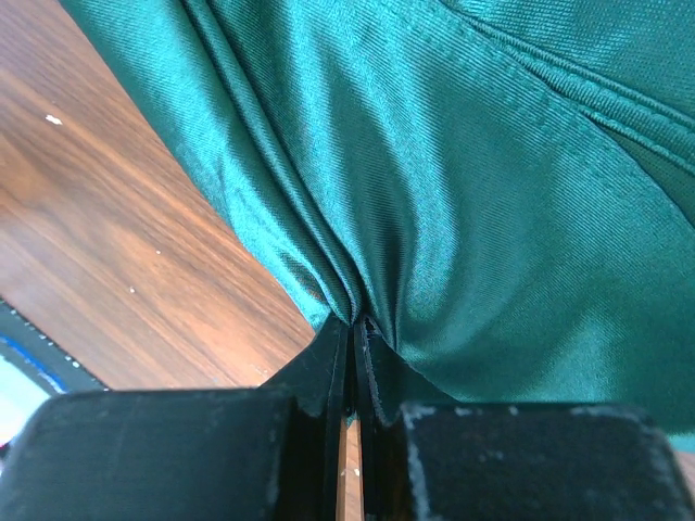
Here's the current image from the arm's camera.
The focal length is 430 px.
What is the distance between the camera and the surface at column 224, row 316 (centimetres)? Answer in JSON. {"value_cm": 19.6}
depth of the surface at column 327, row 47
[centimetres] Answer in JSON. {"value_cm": 10.5}
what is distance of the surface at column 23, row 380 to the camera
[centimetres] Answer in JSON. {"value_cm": 42.1}
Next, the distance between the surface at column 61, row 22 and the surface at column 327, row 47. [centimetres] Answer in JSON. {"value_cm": 10.4}
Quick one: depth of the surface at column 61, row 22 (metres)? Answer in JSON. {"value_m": 0.143}
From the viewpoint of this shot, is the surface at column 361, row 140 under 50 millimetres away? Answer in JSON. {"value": false}
